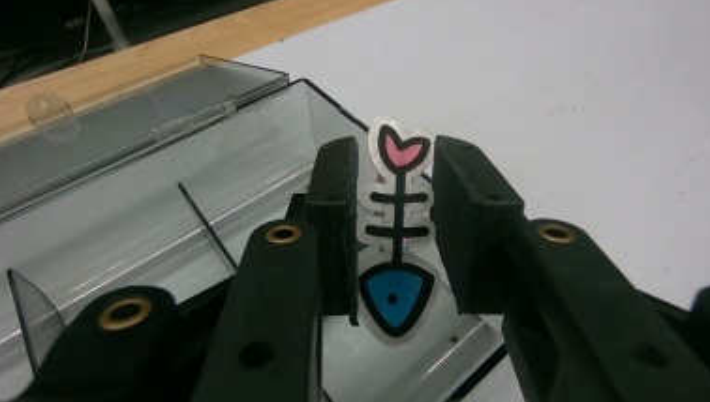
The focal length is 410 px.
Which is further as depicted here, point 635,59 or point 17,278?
point 635,59

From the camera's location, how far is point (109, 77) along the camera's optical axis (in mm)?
277

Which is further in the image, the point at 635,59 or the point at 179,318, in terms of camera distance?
the point at 635,59

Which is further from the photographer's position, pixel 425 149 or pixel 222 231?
pixel 222 231

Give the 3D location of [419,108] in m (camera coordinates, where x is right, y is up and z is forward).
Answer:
(0.036, 0.051, 0.223)

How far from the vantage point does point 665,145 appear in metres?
0.20

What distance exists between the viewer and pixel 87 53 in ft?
4.92

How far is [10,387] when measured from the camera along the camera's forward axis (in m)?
0.14

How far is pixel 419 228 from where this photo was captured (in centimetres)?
9.9

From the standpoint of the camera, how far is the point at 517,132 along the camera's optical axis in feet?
0.68

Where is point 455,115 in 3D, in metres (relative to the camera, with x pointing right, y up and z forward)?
(0.054, 0.046, 0.218)

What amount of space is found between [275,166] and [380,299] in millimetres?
102

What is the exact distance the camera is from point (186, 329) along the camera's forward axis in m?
0.07

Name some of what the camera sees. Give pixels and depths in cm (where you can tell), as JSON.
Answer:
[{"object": "clear box", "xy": [156, 200]}, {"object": "fishbone sticker", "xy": [397, 235], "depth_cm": 9.9}]

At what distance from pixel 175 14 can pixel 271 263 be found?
2.03m

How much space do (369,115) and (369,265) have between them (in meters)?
0.14

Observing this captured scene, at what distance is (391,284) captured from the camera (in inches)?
3.99

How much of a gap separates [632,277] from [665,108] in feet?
0.39
